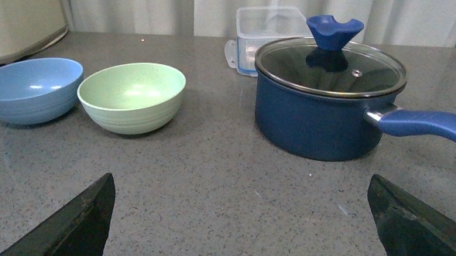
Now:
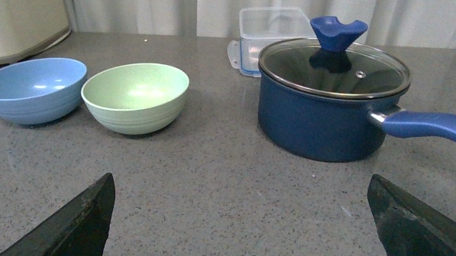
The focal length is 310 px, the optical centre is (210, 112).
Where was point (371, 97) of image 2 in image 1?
[367, 95]
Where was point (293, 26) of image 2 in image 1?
[290, 25]
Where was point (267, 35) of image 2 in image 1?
[264, 34]
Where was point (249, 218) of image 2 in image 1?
[246, 217]
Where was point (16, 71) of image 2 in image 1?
[12, 71]
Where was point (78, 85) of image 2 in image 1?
[74, 85]
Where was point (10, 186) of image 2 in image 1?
[6, 186]
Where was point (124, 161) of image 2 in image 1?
[120, 161]
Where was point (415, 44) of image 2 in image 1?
[412, 43]
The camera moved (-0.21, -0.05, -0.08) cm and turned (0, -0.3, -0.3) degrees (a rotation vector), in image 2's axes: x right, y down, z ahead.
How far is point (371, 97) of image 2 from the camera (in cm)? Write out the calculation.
Match in image 1: (367, 95)
Lens distortion: small
With the camera's turn undone = (367, 95) rotated by (0, 0.3, 0.3) degrees = (369, 96)
Shift in x = 369 - 371 = -2 px, too small to triangulate
Estimated depth ~ 29.3 cm
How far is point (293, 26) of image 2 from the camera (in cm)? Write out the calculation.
Match in image 1: (290, 25)
Lens distortion: small
With the camera's turn undone = (290, 25) rotated by (0, 0.3, 0.3) degrees = (292, 25)
Shift in x = 292 - 293 = -1 px, too small to triangulate
Estimated depth ~ 69.7 cm
